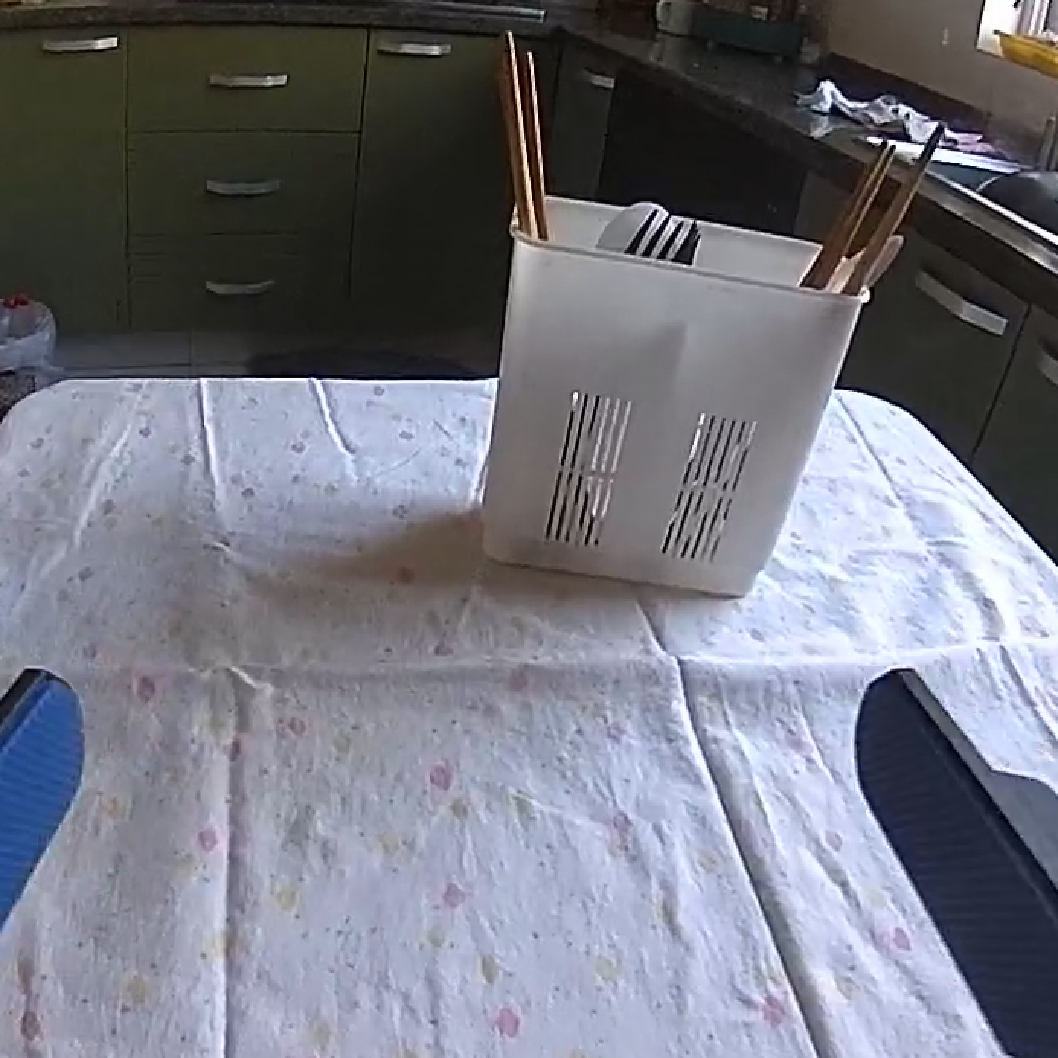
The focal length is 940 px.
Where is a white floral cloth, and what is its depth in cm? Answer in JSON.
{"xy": [471, 958], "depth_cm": 26.1}
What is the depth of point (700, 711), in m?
0.359
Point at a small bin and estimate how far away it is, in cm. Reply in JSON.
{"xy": [657, 407], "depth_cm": 38.1}
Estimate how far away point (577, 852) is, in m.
0.301
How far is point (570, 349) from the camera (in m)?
0.372
